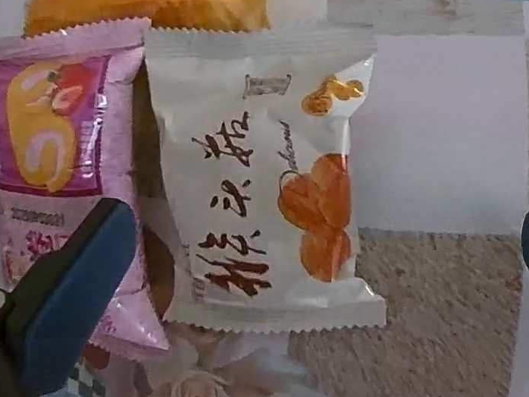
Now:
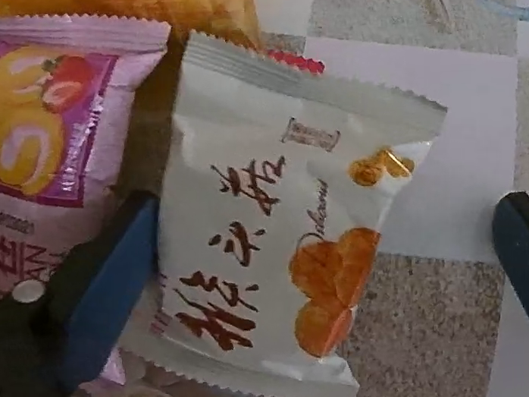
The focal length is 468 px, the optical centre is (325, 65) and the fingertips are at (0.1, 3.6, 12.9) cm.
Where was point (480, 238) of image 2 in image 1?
[500, 214]
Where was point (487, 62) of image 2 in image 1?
[495, 44]
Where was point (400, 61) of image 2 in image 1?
[409, 50]
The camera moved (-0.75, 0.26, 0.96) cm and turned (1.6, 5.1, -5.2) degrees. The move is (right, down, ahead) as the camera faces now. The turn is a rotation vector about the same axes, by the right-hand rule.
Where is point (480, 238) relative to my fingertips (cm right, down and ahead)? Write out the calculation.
In image 1: (500, 214)
Lens distortion: large, but it has little effect on this depth
With the camera's turn undone = (500, 214) rotated by (-1.6, -5.1, 5.2) degrees = (441, 237)
Shift in x = 441 - 480 = -39 px
Pixels from centre = 441 - 325 = 116 px
Depth = (focal length · move right - pixels from centre · move ahead) / shift = (468 · (-0.75) - 116 · 0.96) / (-39) = (-351 - 111.36) / (-39) = -462.36 / (-39) = 11.9 cm
Right of the camera ≈ 4.3 cm
Down from the camera ≈ 4.8 cm
From the fingertips = (right, down, depth) - fingertips = (4.3, 4.8, 11.9) - (0.1, 3.6, 12.9) = (4.2, 1.2, -1.0) cm
Is that point where the fingertips would close? maybe
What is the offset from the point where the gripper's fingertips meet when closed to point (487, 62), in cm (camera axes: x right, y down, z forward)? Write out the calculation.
In image 1: (495, 44)
Lens distortion: small
With the camera's turn undone = (495, 44) rotated by (-1.6, -5.1, 5.2) degrees = (450, 71)
Shift in x = 450 - 487 = -37 px
Pixels from centre = 450 - 325 = 125 px
Depth = (focal length · move right - pixels from centre · move ahead) / shift = (468 · (-0.75) - 125 · 0.96) / (-37) = (-351 - 120) / (-37) = -471 / (-37) = 12.7 cm
Right of the camera ≈ 4.6 cm
Down from the camera ≈ -0.1 cm
From the fingertips = (right, down, depth) - fingertips = (4.6, -0.1, 12.7) - (0.1, 3.6, 12.9) = (4.5, -3.7, -0.2) cm
Is that point where the fingertips would close? no
